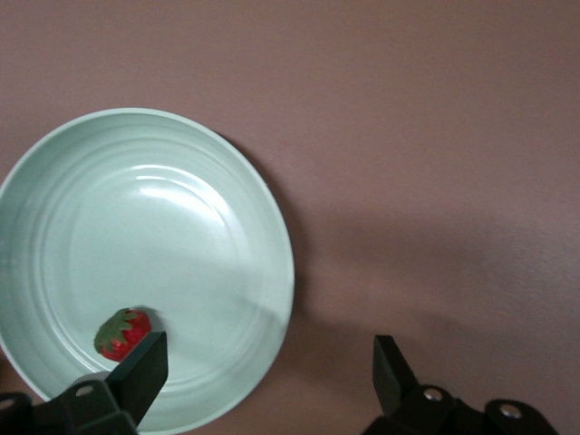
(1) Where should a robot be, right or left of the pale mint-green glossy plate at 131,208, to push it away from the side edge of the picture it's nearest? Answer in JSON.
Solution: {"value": "left"}
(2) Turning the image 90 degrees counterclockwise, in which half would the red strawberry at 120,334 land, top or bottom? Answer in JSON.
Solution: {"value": "bottom"}
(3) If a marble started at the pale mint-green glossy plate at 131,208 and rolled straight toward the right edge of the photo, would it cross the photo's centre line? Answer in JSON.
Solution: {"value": "yes"}
